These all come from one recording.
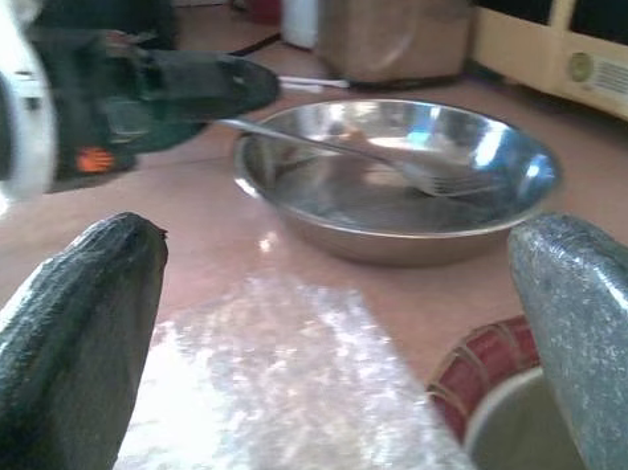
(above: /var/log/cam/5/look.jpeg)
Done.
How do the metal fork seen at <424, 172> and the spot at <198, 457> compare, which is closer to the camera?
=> the spot at <198, 457>
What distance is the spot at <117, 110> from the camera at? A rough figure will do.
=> approximately 9 inches
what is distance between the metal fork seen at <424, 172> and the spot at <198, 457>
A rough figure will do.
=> approximately 9 inches
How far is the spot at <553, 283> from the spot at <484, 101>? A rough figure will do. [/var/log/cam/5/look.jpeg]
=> approximately 15 inches
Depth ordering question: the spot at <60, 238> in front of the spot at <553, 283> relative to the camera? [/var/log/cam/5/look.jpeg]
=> no
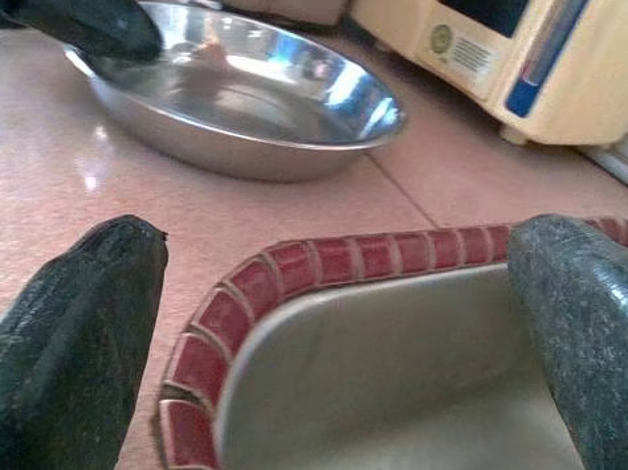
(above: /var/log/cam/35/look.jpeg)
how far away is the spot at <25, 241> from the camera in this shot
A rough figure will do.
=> approximately 7 inches
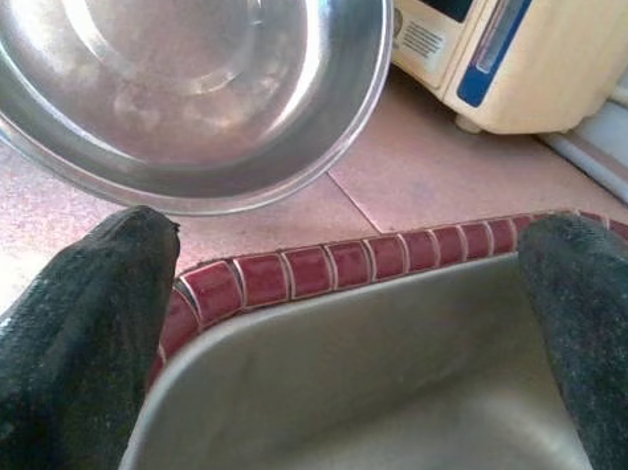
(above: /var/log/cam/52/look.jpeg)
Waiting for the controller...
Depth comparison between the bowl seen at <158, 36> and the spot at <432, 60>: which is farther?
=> the spot at <432, 60>
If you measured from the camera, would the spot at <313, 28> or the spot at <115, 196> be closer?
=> the spot at <115, 196>
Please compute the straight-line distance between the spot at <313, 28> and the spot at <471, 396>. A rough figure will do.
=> approximately 10 inches
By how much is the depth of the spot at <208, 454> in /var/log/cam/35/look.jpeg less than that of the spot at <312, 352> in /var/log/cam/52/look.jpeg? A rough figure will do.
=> 4 inches
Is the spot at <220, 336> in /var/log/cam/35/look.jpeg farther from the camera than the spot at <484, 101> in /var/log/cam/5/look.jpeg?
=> no
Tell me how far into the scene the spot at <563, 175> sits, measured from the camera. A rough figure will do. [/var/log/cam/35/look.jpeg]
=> approximately 14 inches
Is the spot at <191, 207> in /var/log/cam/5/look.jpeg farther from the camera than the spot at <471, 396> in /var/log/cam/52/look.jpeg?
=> no
